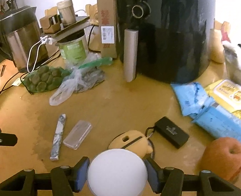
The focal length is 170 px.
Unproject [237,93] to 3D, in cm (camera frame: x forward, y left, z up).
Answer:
(32.4, -27.7, 2.0)

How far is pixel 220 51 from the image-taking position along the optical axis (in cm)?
48.8

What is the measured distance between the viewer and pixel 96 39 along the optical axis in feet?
2.46

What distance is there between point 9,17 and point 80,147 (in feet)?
1.82

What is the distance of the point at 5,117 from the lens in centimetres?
41.4

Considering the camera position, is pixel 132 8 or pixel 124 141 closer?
pixel 124 141

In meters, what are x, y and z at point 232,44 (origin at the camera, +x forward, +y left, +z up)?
(0.308, -0.255, 0.133)

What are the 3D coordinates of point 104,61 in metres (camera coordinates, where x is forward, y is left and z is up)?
(0.533, 0.051, 0.120)

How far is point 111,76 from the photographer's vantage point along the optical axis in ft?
1.63

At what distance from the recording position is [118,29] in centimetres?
46.3

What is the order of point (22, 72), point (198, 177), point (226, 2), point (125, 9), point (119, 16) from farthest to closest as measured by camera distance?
point (22, 72), point (226, 2), point (119, 16), point (125, 9), point (198, 177)

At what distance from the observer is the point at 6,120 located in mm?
404

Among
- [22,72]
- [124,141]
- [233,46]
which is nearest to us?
[124,141]

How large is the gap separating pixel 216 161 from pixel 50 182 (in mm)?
234

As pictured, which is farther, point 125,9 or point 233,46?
point 125,9

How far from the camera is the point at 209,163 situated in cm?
22.2

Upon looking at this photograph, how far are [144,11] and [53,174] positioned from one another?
359mm

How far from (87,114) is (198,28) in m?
0.34

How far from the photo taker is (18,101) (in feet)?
1.52

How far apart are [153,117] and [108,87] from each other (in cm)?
16.3

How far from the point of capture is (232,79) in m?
0.37

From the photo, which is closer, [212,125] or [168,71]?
[212,125]

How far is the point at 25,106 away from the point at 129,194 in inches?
17.43
